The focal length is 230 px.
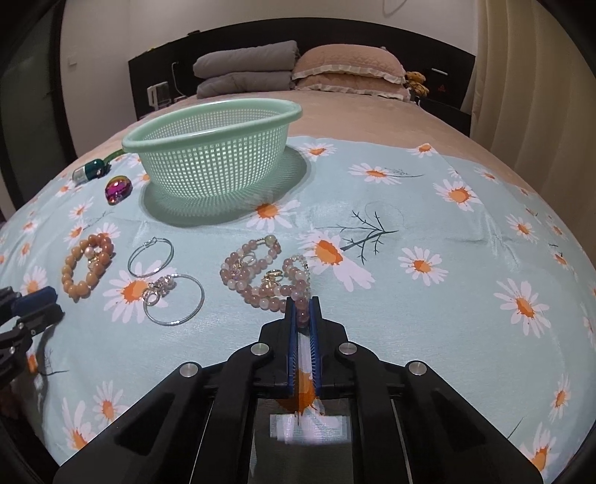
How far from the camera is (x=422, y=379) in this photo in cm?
5.8

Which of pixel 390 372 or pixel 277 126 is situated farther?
pixel 277 126

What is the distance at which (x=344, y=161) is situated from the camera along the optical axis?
0.271 meters

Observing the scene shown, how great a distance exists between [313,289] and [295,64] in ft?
4.691

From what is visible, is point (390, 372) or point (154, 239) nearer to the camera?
point (390, 372)

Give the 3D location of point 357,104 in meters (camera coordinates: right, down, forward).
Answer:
(0.217, -0.511, 0.685)

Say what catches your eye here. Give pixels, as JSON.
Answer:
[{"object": "pink bead necklace", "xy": [264, 304]}]

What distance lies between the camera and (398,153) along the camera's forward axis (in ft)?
0.998

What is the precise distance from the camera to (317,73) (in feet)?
3.427

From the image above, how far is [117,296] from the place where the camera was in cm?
13.0

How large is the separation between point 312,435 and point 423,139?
0.516 meters

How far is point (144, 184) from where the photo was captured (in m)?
0.252

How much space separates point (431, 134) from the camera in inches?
17.49

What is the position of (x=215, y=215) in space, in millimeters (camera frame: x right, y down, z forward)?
(-75, -30, 202)

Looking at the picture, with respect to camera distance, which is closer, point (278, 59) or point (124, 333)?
point (124, 333)

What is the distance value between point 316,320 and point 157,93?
197.2 cm

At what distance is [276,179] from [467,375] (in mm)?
245

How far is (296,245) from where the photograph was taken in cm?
17.1
